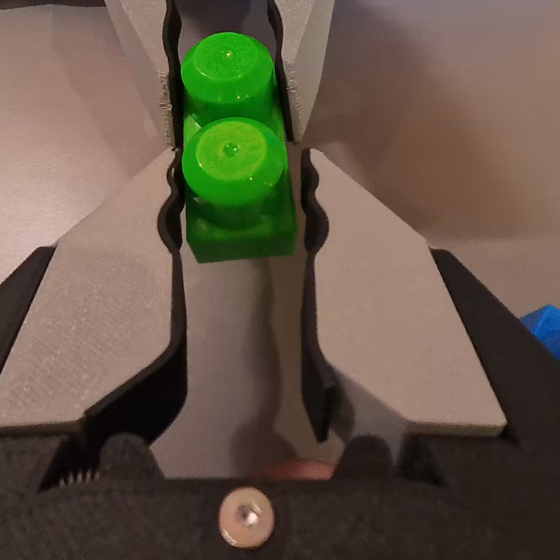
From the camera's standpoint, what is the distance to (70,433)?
0.212ft

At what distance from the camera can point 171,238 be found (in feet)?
0.33

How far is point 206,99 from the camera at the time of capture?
12.4cm

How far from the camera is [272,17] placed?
13.5 centimetres

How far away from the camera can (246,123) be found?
116 mm

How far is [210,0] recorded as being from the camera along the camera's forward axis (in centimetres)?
23.8

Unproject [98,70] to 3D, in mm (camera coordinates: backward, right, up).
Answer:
(-220, -96, 111)

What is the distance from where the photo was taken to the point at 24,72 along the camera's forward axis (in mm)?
218

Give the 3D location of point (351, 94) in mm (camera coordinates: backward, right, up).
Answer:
(-222, 34, 95)

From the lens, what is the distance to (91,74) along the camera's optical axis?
0.22 m

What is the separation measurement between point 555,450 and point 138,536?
0.172ft

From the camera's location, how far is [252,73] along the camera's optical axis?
12.2 cm

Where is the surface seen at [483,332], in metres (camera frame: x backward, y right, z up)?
(-0.082, 0.032, -0.007)
